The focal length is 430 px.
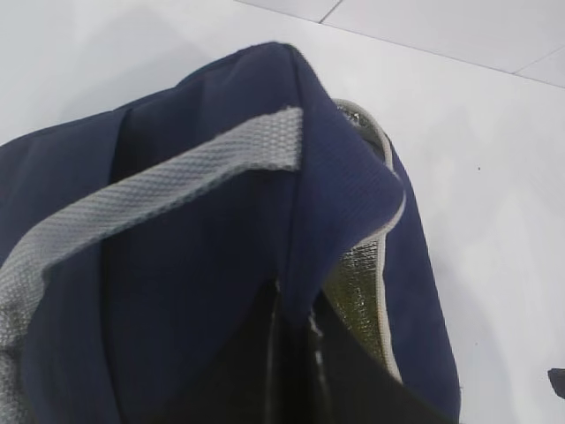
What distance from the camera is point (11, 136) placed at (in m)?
0.318

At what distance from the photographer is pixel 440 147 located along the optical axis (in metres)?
0.557

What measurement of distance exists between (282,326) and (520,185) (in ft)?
2.039

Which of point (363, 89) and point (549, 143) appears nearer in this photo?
point (363, 89)

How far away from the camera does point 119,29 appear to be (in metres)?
0.386

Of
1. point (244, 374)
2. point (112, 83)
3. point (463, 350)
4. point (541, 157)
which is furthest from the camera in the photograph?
point (541, 157)

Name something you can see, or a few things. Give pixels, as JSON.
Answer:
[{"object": "lunch bag", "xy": [203, 291]}]

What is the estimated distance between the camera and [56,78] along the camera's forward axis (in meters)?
0.348

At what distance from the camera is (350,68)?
515mm

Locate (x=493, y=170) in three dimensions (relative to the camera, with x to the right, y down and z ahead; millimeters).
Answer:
(288, -37, 596)

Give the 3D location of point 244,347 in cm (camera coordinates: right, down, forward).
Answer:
(-0.7, 2.8, 8.3)

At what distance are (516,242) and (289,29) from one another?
1.310ft

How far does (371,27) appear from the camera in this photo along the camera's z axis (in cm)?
52.6

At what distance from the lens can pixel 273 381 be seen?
2.85 inches

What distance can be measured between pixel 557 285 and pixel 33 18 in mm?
677

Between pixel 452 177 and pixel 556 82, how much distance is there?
13.38 inches

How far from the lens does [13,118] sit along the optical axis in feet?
1.062
